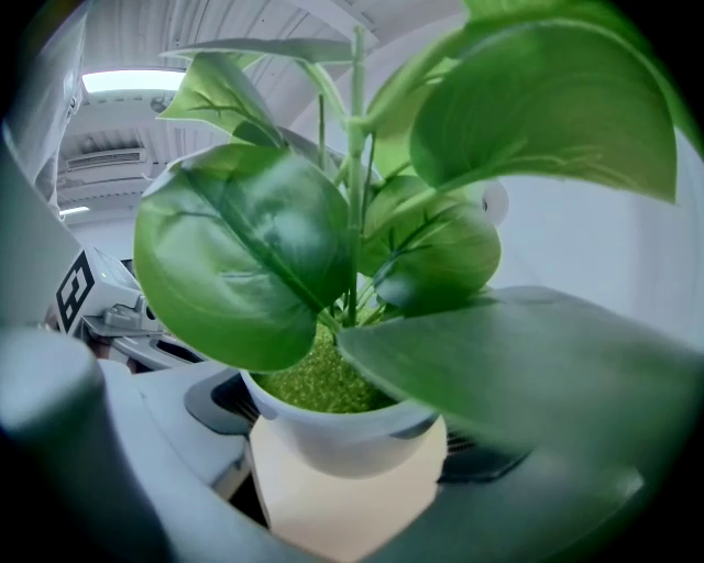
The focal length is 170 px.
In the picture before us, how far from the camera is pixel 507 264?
53.7 cm

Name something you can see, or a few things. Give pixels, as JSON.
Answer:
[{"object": "small white pot", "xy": [337, 437]}]
